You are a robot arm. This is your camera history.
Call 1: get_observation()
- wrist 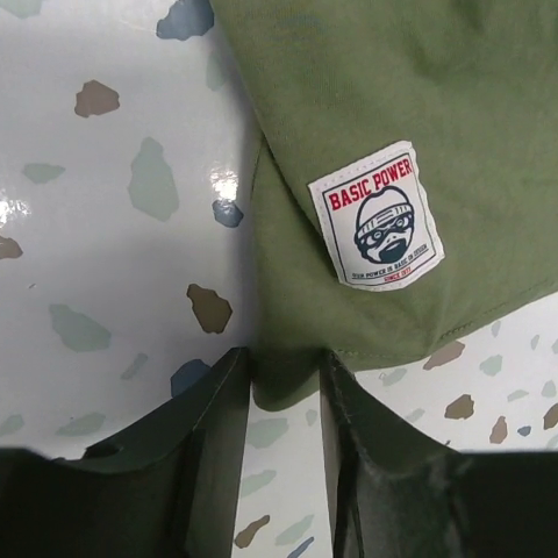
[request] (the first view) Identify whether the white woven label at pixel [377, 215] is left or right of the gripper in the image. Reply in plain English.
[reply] Right.
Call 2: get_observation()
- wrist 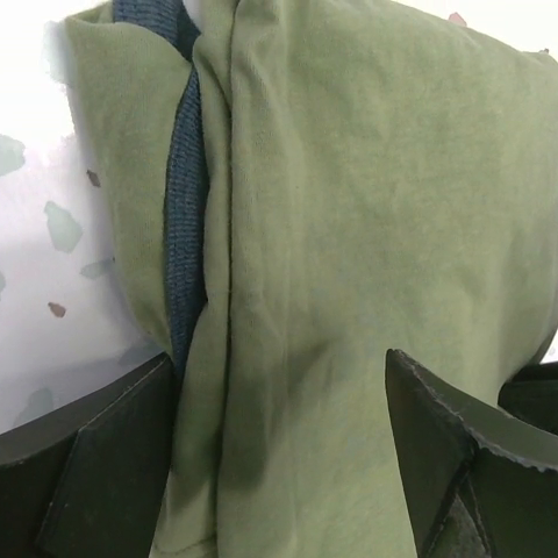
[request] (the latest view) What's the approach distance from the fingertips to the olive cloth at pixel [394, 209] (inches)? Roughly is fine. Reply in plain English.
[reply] Roughly 2in.
